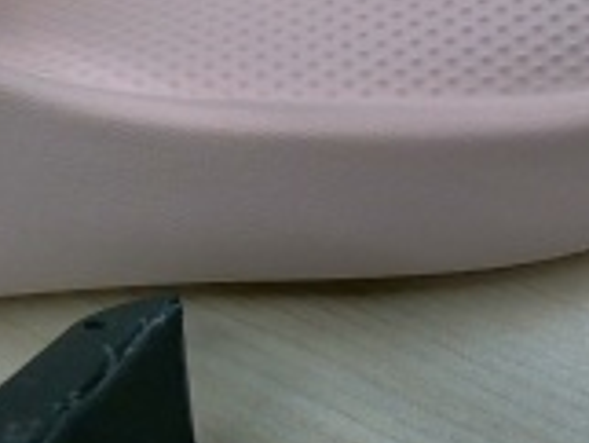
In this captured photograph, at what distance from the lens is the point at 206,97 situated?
0.348 feet

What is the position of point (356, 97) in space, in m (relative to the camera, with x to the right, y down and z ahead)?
(0.008, -0.016, 0.103)

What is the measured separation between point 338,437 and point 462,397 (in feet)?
0.061

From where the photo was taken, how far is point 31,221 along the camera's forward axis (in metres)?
0.112

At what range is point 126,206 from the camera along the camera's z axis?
10.9 centimetres

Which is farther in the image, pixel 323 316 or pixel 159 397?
pixel 323 316

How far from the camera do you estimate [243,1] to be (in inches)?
4.47

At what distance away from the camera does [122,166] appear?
0.346ft

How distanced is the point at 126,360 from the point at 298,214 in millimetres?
36

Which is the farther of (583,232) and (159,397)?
(583,232)

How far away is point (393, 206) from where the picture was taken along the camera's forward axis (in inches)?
4.16

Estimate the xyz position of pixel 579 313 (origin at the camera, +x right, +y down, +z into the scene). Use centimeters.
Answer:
(4.3, 1.4, 11.4)

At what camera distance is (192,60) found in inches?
4.31

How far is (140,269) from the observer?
4.62 inches

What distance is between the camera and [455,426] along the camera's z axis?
0.108 m

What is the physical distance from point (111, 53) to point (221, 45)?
0.049ft

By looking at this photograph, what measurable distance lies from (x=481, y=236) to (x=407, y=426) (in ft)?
0.094

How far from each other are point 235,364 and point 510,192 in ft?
0.155

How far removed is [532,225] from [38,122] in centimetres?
6.4

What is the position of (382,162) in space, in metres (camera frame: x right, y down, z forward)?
(0.011, -0.007, 0.102)

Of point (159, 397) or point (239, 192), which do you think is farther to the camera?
point (239, 192)
